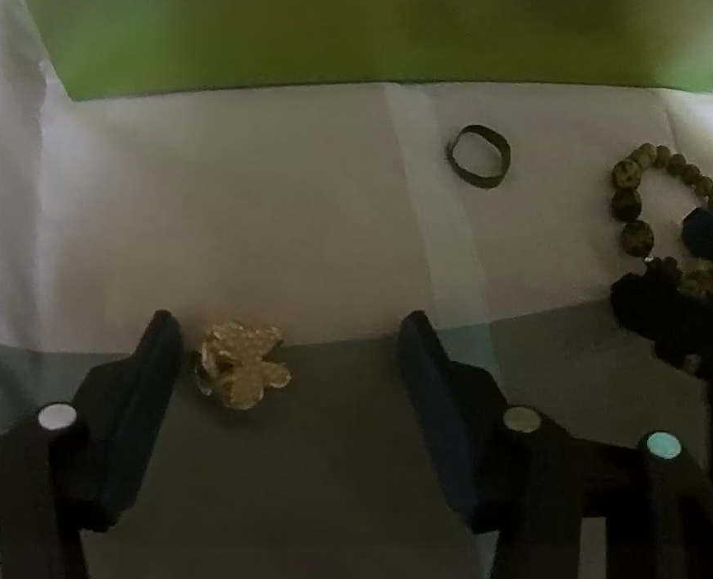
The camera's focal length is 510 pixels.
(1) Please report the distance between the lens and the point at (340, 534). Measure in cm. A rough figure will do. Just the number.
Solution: 12
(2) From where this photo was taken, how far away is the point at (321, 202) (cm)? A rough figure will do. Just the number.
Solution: 14
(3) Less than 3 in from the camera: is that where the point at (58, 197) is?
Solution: no
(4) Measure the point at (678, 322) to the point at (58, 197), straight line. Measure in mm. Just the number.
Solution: 176
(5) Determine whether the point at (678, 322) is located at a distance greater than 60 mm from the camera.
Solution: yes
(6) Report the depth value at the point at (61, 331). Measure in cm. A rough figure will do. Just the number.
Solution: 12
